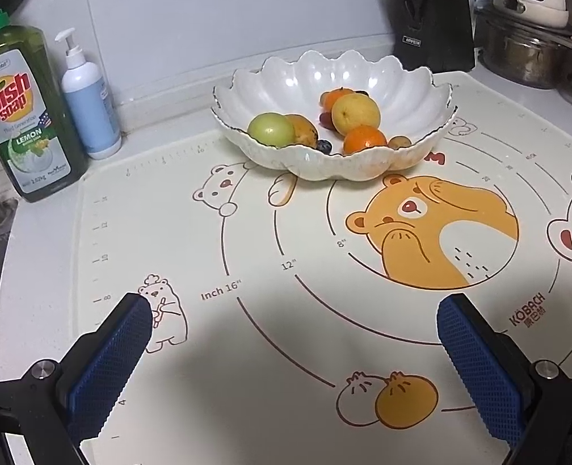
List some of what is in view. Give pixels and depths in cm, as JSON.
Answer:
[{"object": "bear-printed mat", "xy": [356, 322], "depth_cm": 24.4}, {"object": "white scalloped bowl", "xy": [289, 93], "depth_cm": 46.5}, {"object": "green apple", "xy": [269, 128], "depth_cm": 31.7}, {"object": "mango-like yellow-orange fruit", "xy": [303, 130], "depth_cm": 35.3}]

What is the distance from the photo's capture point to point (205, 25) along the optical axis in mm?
445

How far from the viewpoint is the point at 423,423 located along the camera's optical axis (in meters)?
0.185

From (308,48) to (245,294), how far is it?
45.8cm

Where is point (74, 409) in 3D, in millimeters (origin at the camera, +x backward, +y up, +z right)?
(-62, -42, -48)

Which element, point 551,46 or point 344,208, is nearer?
point 344,208

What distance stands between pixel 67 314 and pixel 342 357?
234 mm

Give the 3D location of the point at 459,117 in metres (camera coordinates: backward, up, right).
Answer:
(-0.445, 0.163, 0.254)

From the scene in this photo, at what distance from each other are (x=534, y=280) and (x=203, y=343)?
0.903ft

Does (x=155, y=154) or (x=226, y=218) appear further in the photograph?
(x=155, y=154)

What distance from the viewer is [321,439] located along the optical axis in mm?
187

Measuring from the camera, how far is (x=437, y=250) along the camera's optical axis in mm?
282

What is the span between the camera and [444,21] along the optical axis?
1.542 feet

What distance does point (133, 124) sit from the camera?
0.482 meters

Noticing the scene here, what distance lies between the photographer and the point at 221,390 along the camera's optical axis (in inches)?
8.46

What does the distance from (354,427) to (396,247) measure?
15.7cm

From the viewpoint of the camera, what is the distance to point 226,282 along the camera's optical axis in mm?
280

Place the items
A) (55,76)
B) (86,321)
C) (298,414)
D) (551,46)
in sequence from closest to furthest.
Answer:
(298,414) < (86,321) < (55,76) < (551,46)
